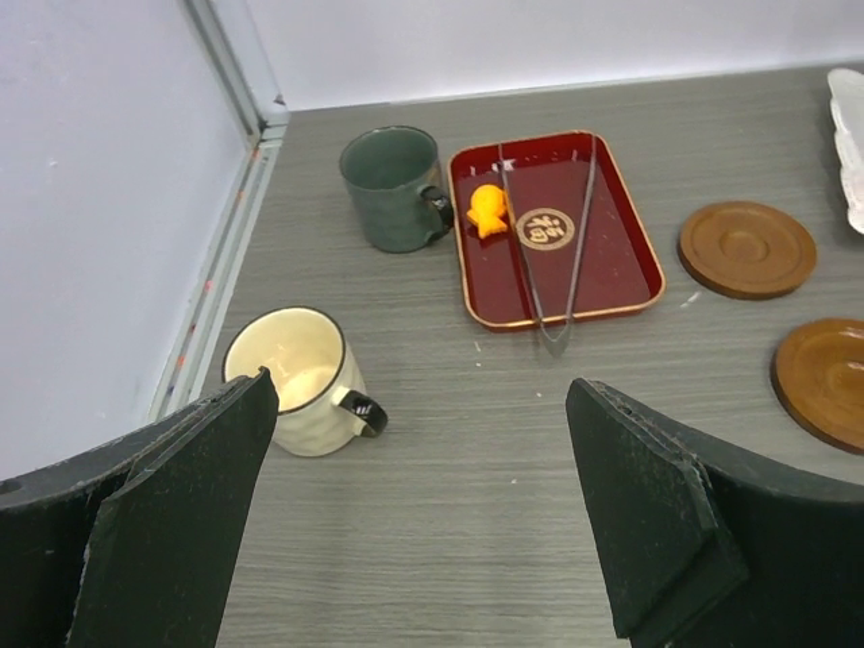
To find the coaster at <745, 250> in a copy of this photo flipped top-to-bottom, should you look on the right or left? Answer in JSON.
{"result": "right"}
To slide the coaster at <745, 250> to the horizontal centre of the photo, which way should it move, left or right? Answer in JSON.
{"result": "left"}
